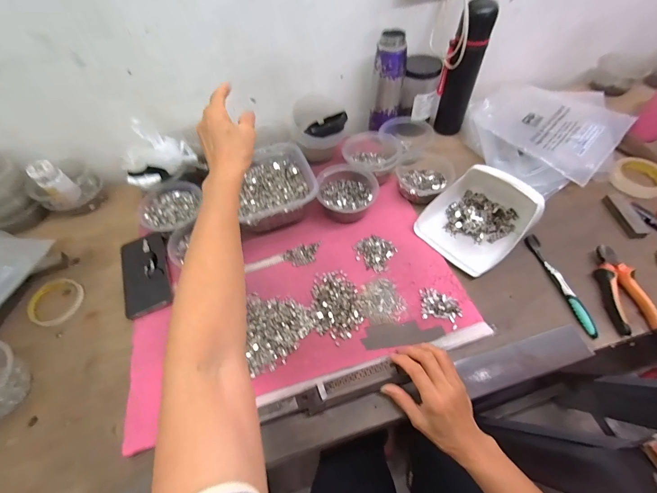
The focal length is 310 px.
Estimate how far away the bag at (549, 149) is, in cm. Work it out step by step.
Opposite edges: (463, 126), (631, 126)
True span parallel to the image plane ~ 37.6 cm
Span in pixels = 631 - 463 = 168 px
Distance from the camera = focal length * true span / span in pixels = 310 * 37.6 / 168 = 69.4 cm
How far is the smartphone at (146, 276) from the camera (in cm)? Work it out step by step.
Opposite edges: (139, 238), (150, 313)
True span parallel to the image plane ~ 13.3 cm
Span in pixels = sqrt((150 - 139)**2 + (313 - 238)**2) = 76 px
Distance from the camera = focal length * true span / span in pixels = 310 * 13.3 / 76 = 54.2 cm
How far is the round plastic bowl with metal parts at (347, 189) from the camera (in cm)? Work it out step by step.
Opposite edges: (317, 193), (378, 193)
True span parallel to the image plane ~ 11.6 cm
Span in pixels = 378 - 317 = 61 px
Distance from the camera = focal length * true span / span in pixels = 310 * 11.6 / 61 = 59.0 cm
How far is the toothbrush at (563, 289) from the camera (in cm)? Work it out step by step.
Opposite edges: (527, 235), (597, 338)
True span parallel to the image plane ~ 20.2 cm
Span in pixels = sqrt((597 - 527)**2 + (338 - 235)**2) = 125 px
Distance from the camera = focal length * true span / span in pixels = 310 * 20.2 / 125 = 50.1 cm
